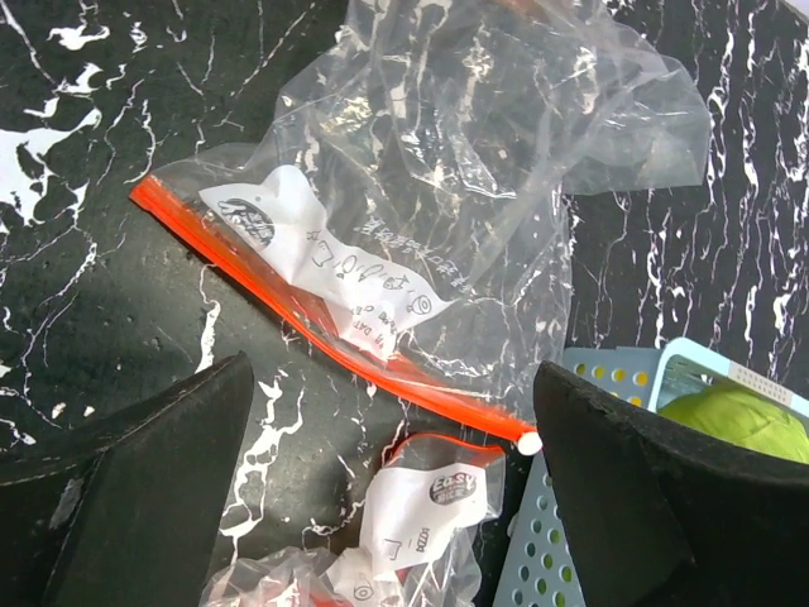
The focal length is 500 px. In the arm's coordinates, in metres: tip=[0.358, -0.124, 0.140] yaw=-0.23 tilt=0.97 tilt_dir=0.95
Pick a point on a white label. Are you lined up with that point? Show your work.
White label: pixel (374, 297)
Going straight down, the gripper lands at: (279, 343)
Offset right in the picture ≈ 0.037 m
Offset up in the picture ≈ 0.023 m
Picture right, in the arm's axes = (cos(yaw), sin(yaw)) = (cos(-0.23), sin(-0.23)) = (0.974, -0.228)
Picture up, in the arm's axes = (-sin(yaw), cos(yaw)) = (0.228, 0.974)
Move = offset right × picture right + offset up × picture up = 0.037 × (0.974, -0.228) + 0.023 × (0.228, 0.974) = (0.041, 0.014) m
New position = tip + move = (0.358, -0.124) + (0.041, 0.014) = (0.399, -0.110) m
Distance to move = √(0.041² + 0.014²) = 0.043 m
Lined up (within 0.02 m)? 0.043 ≥ 0.02, so no
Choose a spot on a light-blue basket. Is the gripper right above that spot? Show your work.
Light-blue basket: pixel (647, 376)
Going straight down, the gripper lands at: (279, 343)
Offset right in the picture ≈ 0.184 m
Offset up in the picture ≈ -0.019 m
Picture right, in the arm's axes = (cos(yaw), sin(yaw)) = (cos(-0.23), sin(-0.23)) = (0.974, -0.228)
Picture up, in the arm's axes = (-sin(yaw), cos(yaw)) = (0.228, 0.974)
Move = offset right × picture right + offset up × picture up = 0.184 × (0.974, -0.228) + (-0.019) × (0.228, 0.974) = (0.175, -0.060) m
New position = tip + move = (0.358, -0.124) + (0.175, -0.060) = (0.533, -0.184) m
Distance to move = √(0.175² + (-0.060)²) = 0.185 m
Lined up (within 0.02 m)? 0.185 ≥ 0.02, so no
